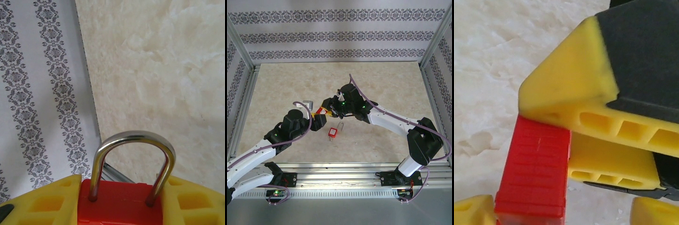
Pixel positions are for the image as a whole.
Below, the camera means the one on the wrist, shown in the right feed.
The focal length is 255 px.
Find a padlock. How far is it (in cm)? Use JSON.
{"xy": [533, 175], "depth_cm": 7.6}
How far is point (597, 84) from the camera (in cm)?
7.2
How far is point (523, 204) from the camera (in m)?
0.07
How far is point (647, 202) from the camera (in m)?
0.08
